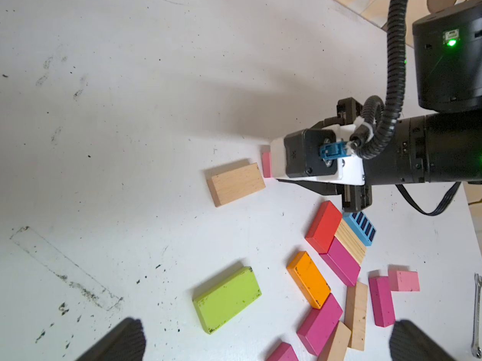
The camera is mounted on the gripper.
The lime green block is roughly 3.1cm across.
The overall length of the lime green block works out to 6.1cm.
